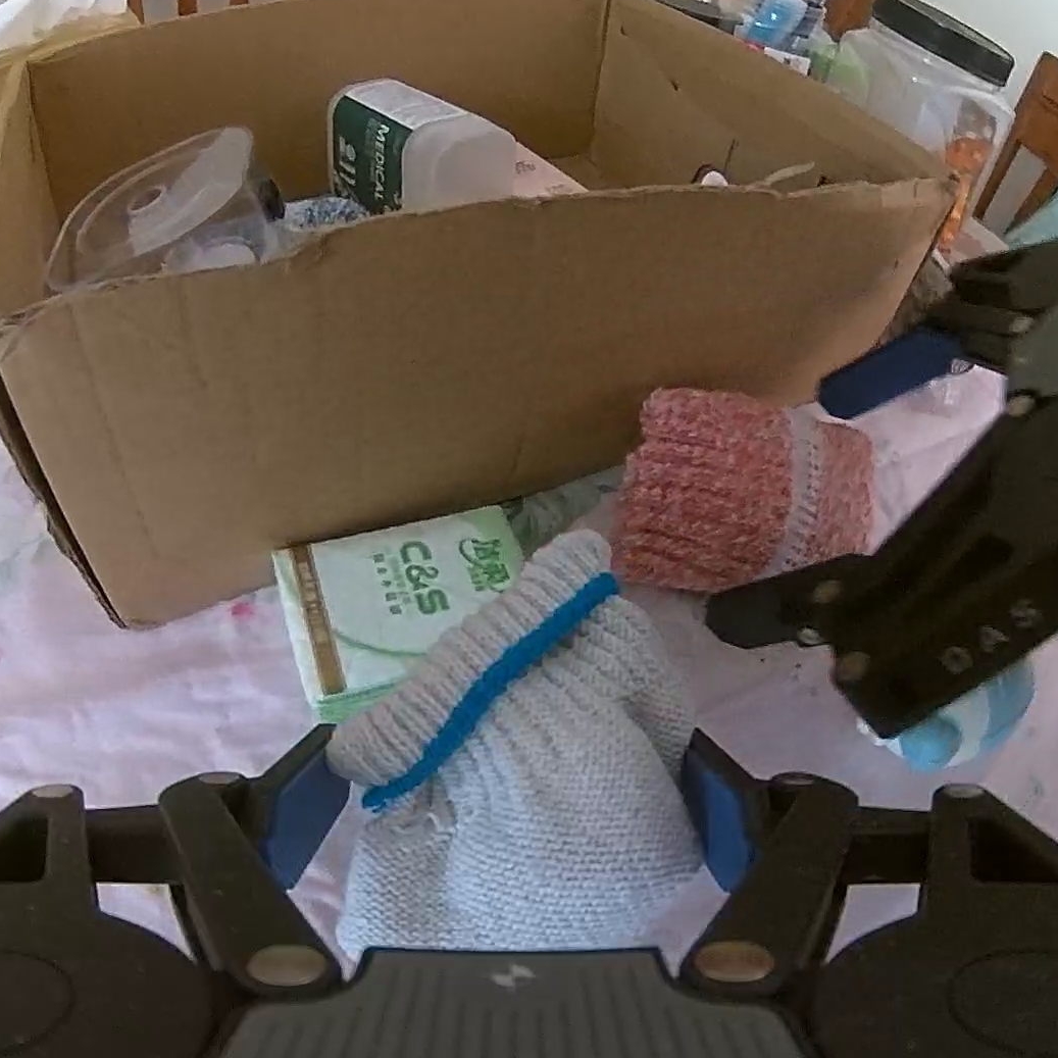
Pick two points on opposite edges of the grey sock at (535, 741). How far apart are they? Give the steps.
True span ≈ 6.7 cm
Endpoints: (326, 752), (692, 734)
Span in pixels = √((692 - 326)² + (752 - 734)²) = 366 px
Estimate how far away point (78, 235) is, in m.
0.199
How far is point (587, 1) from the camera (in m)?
0.303
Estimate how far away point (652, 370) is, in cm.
20.7
